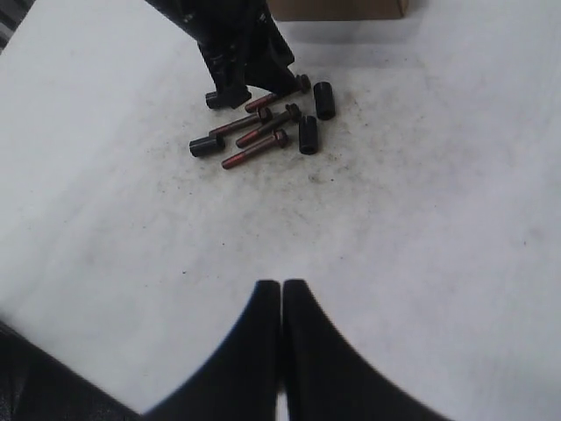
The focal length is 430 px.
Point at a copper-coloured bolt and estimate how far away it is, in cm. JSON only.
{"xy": [279, 138], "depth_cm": 41.7}
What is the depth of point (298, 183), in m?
0.405
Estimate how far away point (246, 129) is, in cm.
45.6
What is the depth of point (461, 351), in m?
0.300
